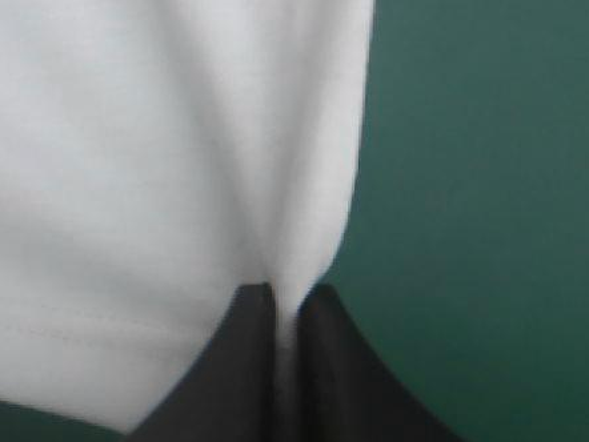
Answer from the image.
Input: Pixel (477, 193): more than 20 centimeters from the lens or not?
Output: yes
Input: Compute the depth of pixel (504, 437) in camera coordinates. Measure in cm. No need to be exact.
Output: The distance from the camera to pixel (504, 437) is 29 centimeters.
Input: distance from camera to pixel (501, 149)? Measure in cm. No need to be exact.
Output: The scene depth at pixel (501, 149) is 26 centimeters.
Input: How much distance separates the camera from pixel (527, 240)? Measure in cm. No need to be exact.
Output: Pixel (527, 240) appears at a camera distance of 27 centimeters.
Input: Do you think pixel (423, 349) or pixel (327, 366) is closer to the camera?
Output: Of pixel (423, 349) and pixel (327, 366), the one in front from the camera's view is pixel (327, 366).
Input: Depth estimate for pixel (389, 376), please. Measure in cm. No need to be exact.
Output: The photo places pixel (389, 376) at a depth of 9 centimeters.
